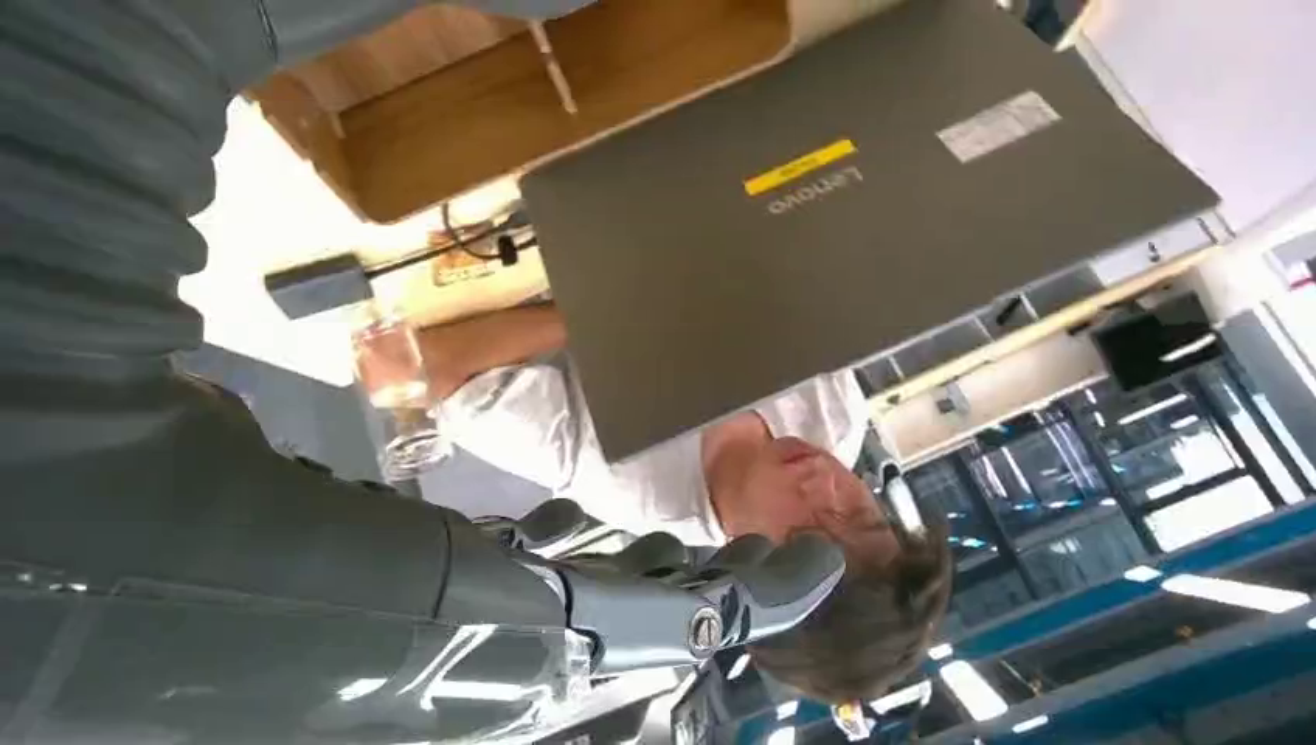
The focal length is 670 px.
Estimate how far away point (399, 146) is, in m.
0.286
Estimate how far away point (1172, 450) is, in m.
4.426
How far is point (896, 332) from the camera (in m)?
0.364
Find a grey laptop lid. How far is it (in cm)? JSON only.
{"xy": [869, 218], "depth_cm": 40.1}
